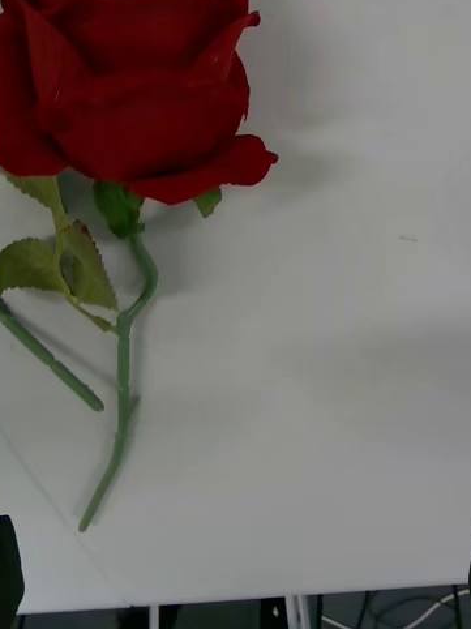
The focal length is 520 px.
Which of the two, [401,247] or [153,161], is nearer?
[153,161]

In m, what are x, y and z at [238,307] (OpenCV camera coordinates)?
(0.001, -0.004, 0.227)

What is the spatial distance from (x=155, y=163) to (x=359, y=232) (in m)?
0.09

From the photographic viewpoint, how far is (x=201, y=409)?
26.5 centimetres

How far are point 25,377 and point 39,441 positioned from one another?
0.05 metres

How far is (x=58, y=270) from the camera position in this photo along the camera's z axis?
21.0 cm

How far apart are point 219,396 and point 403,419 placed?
0.09 m

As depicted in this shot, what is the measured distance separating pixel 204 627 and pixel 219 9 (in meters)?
0.63

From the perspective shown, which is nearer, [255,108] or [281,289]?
[255,108]

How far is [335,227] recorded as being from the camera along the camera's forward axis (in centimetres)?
20.1

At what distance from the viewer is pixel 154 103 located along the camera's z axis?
0.13 m

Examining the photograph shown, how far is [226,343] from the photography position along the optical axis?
0.785ft

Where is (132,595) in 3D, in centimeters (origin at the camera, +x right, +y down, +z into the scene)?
(-7.3, 19.9, 37.6)

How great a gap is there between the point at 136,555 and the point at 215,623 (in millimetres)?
309

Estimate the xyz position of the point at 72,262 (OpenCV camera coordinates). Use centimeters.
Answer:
(-6.8, -2.2, 21.2)

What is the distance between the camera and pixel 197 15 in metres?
0.12

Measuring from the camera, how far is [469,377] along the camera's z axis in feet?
0.78

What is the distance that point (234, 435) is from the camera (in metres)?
0.27

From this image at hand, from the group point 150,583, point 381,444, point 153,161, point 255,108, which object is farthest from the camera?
point 150,583

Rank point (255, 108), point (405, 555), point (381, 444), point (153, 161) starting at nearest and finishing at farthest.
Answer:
point (153, 161)
point (255, 108)
point (381, 444)
point (405, 555)

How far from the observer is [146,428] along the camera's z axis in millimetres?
277

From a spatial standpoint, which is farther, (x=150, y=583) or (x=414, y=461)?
(x=150, y=583)

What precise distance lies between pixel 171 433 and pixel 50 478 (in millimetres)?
89
